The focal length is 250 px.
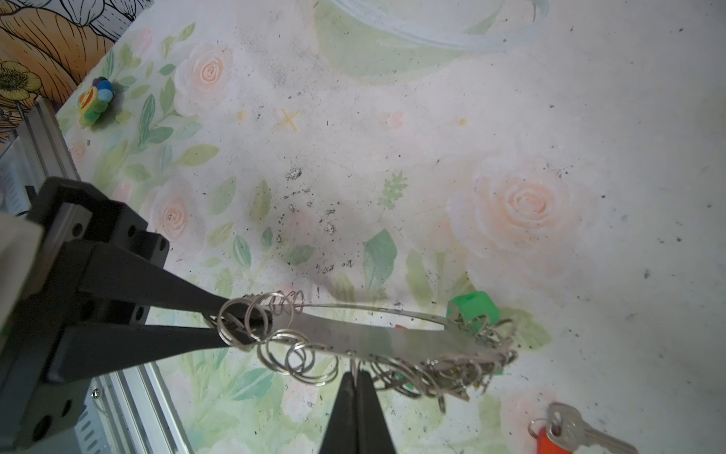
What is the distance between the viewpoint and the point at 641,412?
172mm

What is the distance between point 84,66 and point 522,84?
633 mm

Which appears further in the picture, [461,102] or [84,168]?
[84,168]

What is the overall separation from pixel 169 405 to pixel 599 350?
0.393 metres

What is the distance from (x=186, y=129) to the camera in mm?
317

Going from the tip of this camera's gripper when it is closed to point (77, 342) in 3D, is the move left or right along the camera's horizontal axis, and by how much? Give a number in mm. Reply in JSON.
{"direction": "left", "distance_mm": 108}

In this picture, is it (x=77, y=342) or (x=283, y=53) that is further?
(x=283, y=53)

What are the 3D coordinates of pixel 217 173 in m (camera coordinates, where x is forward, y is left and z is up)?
(0.294, 0.159, 0.072)

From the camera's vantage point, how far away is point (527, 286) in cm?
19.9

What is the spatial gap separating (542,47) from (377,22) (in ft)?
0.514

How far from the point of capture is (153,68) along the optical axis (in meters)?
0.348

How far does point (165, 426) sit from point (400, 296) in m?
0.281

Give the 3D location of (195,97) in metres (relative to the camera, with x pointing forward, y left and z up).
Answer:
(0.320, 0.202, 0.168)

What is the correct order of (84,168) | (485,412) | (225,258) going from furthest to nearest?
(84,168) → (225,258) → (485,412)

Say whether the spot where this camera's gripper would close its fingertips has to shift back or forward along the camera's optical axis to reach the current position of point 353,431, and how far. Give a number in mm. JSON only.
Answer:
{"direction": "back", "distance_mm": 31}

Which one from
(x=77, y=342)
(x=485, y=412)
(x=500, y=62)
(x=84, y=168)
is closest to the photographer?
(x=77, y=342)

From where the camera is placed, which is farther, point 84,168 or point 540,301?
point 84,168

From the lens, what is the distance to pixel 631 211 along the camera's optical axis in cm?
18.9

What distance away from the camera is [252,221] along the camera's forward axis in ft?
0.895

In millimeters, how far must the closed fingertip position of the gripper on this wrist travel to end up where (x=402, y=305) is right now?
134

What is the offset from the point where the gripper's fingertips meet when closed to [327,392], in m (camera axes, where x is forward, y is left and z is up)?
(0.133, 0.024, -0.077)

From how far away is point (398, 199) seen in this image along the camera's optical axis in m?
0.235

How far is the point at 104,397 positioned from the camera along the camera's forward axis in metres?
0.293

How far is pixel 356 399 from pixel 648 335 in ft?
0.749

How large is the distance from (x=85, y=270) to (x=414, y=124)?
0.801ft

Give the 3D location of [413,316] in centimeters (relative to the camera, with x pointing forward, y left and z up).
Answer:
(21.7, -4.9, -6.1)

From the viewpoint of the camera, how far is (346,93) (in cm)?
26.5
